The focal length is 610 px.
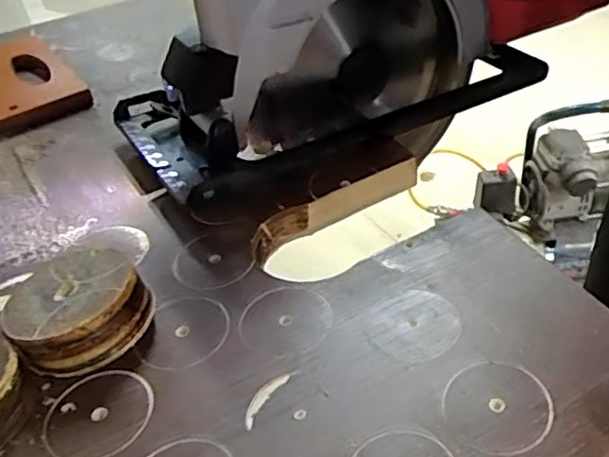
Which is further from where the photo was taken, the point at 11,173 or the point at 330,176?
the point at 11,173

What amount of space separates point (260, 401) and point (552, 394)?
9.6 centimetres

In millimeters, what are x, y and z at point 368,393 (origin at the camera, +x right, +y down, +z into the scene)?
(22, 55, 200)

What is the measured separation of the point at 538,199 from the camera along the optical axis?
1.216 m

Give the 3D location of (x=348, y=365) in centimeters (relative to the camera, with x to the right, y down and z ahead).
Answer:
(1.6, 4.8, 21.0)

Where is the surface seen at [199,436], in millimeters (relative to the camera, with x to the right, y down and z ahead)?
(-33, 66, 196)

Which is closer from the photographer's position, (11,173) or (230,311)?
(230,311)

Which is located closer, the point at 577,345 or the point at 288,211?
the point at 577,345

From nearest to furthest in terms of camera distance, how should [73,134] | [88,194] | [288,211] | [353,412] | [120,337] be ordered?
[353,412]
[120,337]
[288,211]
[88,194]
[73,134]

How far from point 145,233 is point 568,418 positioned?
191 mm

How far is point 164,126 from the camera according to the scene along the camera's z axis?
13.80 inches

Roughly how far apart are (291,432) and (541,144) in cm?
112.8

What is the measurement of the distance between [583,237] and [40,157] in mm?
1175

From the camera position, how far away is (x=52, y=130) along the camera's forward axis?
36.3 cm

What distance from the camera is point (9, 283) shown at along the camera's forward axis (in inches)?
10.53

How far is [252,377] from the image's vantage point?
0.211m

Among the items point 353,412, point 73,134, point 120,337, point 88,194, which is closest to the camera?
point 353,412

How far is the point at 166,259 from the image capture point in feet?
0.874

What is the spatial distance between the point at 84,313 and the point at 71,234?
83 mm

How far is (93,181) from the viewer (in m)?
0.319

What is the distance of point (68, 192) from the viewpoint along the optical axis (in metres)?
0.313

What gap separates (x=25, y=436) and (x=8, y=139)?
0.204 metres

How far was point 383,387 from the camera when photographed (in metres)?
0.201
